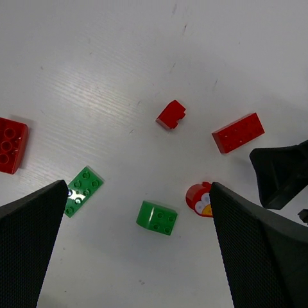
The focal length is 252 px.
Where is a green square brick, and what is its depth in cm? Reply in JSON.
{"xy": [158, 218], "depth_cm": 32.9}
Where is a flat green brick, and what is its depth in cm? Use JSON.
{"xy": [83, 190], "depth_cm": 33.2}
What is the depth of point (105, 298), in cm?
34.8
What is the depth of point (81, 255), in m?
0.341
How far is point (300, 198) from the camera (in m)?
0.375
